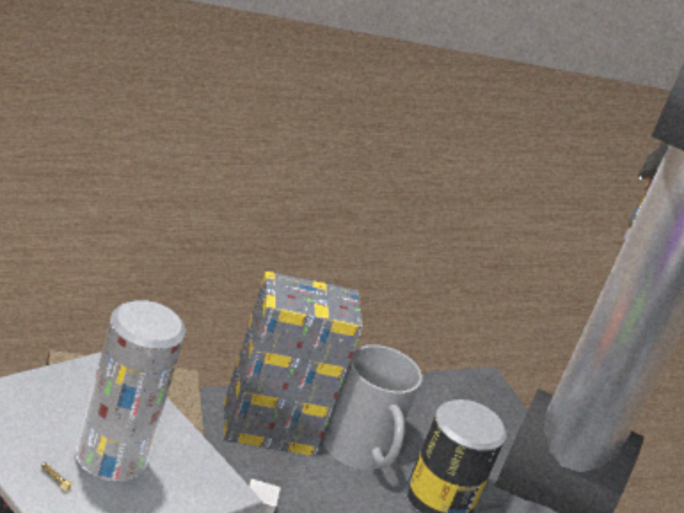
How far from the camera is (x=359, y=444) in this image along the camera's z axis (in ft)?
5.412

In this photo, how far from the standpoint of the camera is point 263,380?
1.603 meters

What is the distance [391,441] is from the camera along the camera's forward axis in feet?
5.445

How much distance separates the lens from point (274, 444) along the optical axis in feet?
5.413

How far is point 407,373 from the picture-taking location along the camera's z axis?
65.86 inches

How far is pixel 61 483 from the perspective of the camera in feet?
3.859

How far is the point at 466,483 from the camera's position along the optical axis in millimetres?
1598
